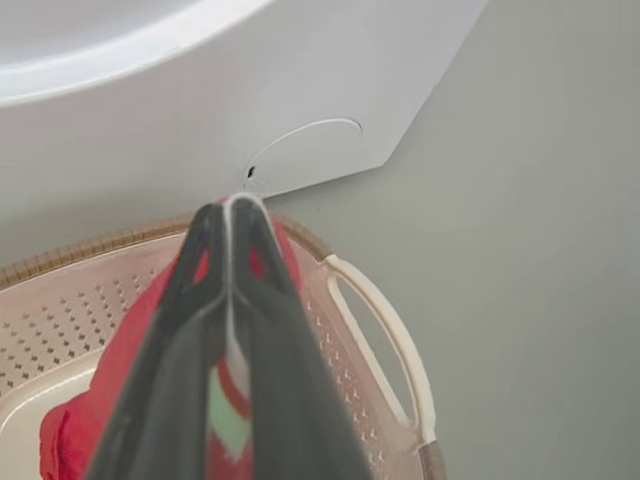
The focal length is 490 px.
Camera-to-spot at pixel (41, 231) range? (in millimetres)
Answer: 363
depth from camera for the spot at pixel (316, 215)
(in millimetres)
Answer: 508
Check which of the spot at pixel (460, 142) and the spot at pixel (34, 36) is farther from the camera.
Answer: spot at pixel (460, 142)
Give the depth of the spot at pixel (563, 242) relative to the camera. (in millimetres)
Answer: 555
